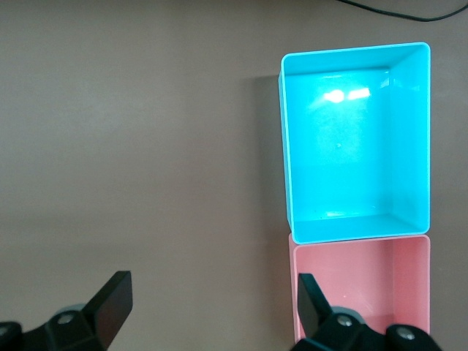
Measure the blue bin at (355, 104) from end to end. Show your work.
Real size ≈ 32.4 cm
Endpoints: (353, 48), (365, 237)
Size in pixels = √((365 − 353)² + (237 − 48)²) = 189 px
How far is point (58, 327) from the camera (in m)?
0.100
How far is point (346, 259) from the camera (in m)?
0.592
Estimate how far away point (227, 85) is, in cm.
55.4
